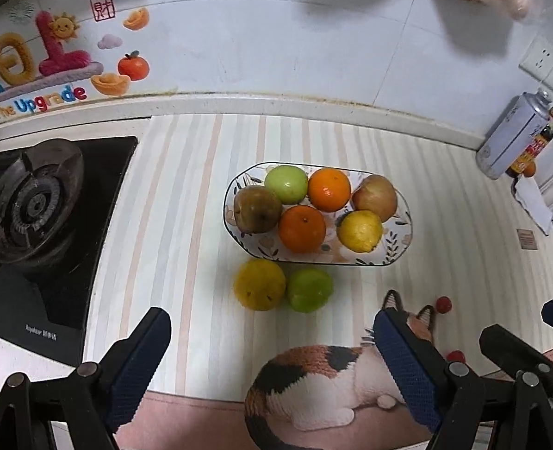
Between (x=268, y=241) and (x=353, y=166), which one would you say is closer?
(x=268, y=241)

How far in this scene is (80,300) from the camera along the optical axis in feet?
1.064

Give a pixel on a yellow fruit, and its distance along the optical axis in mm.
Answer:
(260, 285), 309 mm

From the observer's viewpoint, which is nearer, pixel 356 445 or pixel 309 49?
pixel 356 445

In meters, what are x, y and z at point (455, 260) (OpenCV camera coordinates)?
(0.303, 0.058, 0.408)

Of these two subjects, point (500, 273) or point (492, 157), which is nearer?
point (500, 273)

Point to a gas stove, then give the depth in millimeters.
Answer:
(33, 212), 360 millimeters

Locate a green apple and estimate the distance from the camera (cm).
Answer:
(309, 290), 32.0 cm

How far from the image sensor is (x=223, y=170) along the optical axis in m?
0.448

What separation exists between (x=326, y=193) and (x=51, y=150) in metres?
0.494

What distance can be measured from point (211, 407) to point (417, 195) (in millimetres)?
464

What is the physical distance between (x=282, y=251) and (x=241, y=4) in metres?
0.367

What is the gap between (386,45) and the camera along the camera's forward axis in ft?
1.221

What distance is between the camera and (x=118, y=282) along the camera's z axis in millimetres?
347

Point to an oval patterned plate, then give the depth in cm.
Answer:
(401,240), 39.3 cm

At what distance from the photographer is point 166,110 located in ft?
1.612

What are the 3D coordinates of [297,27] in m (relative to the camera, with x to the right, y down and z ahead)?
(0.034, -0.303, 0.359)

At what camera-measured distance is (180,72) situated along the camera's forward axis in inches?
16.94

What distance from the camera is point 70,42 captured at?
0.322m

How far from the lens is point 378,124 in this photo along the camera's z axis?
522 mm

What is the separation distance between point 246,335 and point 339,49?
1.478 feet
